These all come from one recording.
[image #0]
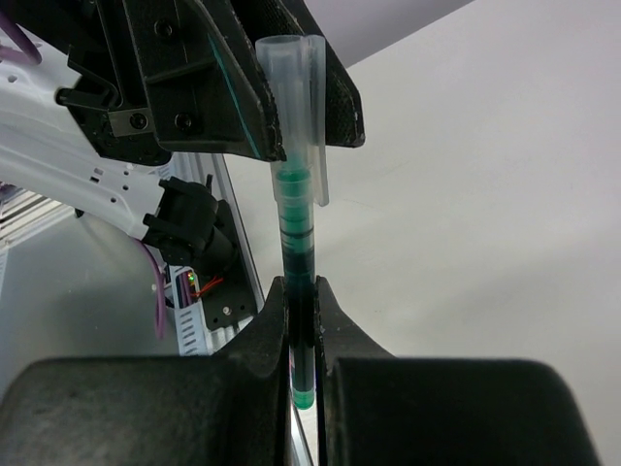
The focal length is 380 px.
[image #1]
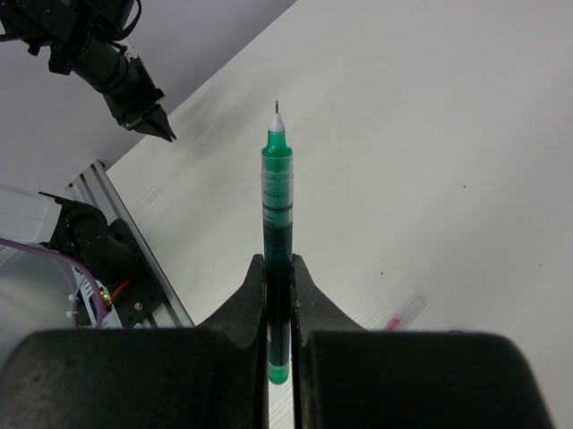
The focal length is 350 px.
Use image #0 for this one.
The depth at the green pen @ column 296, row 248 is 11 cm.
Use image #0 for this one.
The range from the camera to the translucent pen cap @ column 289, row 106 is 9 cm.
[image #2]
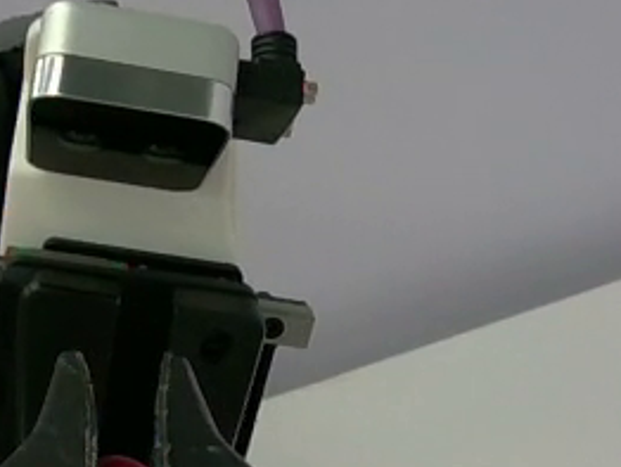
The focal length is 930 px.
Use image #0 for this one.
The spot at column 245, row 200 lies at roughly 58 cm from the camera.
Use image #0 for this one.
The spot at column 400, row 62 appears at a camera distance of 62 cm.
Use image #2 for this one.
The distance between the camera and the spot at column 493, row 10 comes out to 82 cm.
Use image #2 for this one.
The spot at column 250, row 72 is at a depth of 20 cm.
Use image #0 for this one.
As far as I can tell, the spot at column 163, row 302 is 53 cm from the camera.
